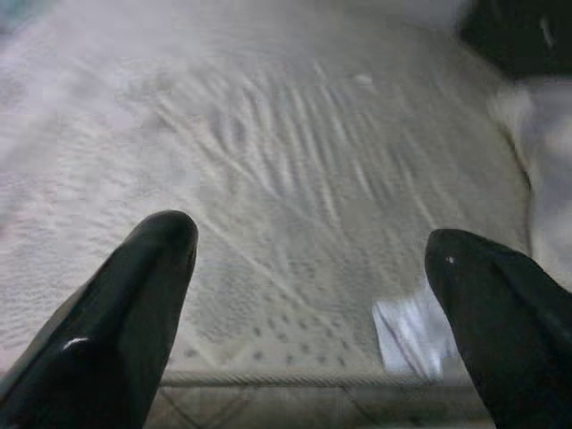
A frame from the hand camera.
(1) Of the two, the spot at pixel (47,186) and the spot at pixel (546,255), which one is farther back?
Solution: It's the spot at pixel (546,255).
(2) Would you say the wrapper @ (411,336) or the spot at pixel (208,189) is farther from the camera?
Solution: I think the spot at pixel (208,189).
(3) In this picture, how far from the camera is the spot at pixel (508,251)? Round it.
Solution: The depth is 8 centimeters.
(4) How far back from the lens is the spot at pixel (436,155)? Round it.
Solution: Depth: 66 centimeters.
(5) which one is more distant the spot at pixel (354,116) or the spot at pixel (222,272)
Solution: The spot at pixel (354,116), it's more distant.
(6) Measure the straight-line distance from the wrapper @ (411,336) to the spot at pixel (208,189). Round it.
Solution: Somewhere around 27 centimeters.
